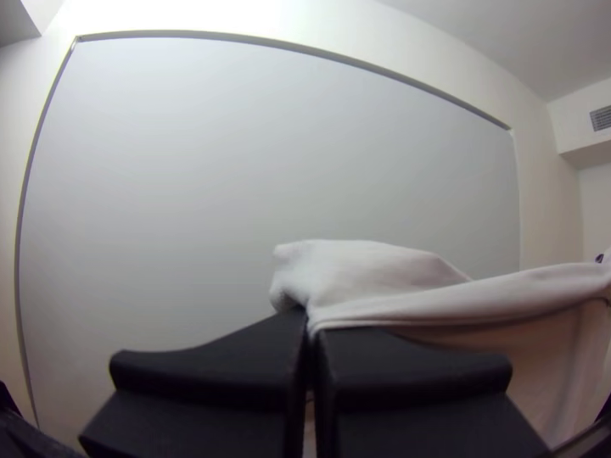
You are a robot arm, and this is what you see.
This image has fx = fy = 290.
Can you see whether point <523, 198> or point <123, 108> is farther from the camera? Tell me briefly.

The more distant is point <523, 198>.

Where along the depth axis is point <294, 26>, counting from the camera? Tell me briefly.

It's about 0.850 m away.

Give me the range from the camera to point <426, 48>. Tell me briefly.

Approximately 1.004 m.

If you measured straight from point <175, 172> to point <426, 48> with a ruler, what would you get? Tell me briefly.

Around 1.102 m, point to point.

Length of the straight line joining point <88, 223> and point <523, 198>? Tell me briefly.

It's about 1.652 m.

